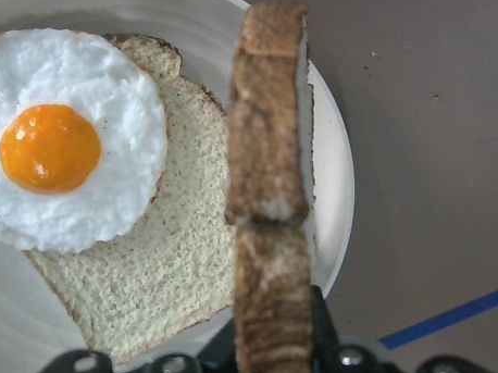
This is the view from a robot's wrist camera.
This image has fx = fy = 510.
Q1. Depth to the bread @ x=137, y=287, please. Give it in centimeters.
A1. 22.3 centimeters

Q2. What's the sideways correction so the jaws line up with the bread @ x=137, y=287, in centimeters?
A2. 5.7 centimeters to the left

